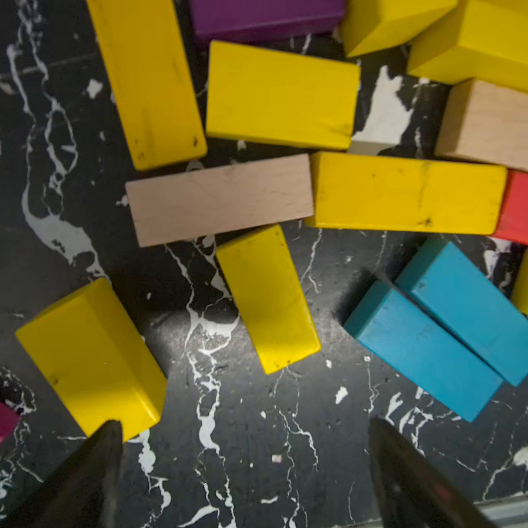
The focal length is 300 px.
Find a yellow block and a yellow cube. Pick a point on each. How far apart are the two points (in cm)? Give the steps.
Yellow block: pixel (255, 261), depth ~ 13.1 cm
Yellow cube: pixel (282, 98), depth ~ 12.1 cm
Difference across the image ~ 6.1 cm
Depth difference = 13.1 - 12.1 = 1.0 cm
Straight-line distance = sqrt(difference across the image**2 + depth difference**2) = sqrt(6.1**2 + 1.0**2) = 6.2 cm
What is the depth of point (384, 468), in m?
0.087
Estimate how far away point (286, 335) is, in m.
0.140
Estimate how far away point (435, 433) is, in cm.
18.2
